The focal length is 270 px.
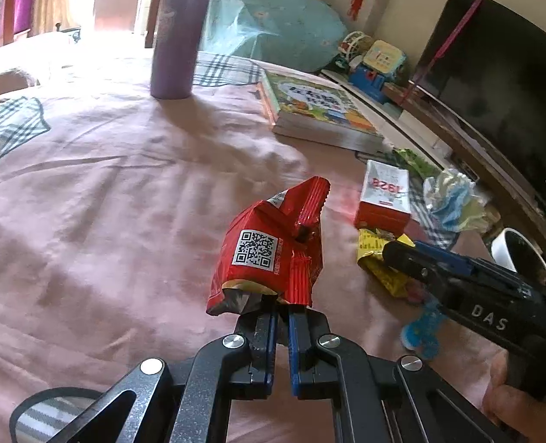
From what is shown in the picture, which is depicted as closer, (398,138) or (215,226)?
(215,226)

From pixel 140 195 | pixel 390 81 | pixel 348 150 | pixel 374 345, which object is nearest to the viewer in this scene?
pixel 374 345

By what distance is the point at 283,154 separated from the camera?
27.3 centimetres

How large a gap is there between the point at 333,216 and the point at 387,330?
0.361 feet

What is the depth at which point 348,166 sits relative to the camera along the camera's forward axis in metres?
0.304

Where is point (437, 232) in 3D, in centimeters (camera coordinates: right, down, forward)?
(19.4, 1.3, 27.3)

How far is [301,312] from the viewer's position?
0.094 metres

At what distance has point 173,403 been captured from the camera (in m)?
0.061

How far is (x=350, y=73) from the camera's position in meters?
1.388

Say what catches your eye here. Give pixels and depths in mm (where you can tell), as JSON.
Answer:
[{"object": "white bin", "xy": [515, 250]}, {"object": "red snack wrapper", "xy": [273, 250], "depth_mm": 106}, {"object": "pink tablecloth", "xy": [96, 219], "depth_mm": 161}, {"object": "TV", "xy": [528, 81]}]

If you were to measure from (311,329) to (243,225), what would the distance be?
0.051 meters

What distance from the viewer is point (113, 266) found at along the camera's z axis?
0.144 metres

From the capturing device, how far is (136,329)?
124 mm

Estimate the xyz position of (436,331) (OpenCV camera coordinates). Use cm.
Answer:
(13.1, 8.9, 17.2)

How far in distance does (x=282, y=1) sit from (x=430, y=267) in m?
1.837

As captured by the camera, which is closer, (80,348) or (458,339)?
(80,348)

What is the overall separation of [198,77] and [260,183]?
271 mm

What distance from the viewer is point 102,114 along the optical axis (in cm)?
24.2
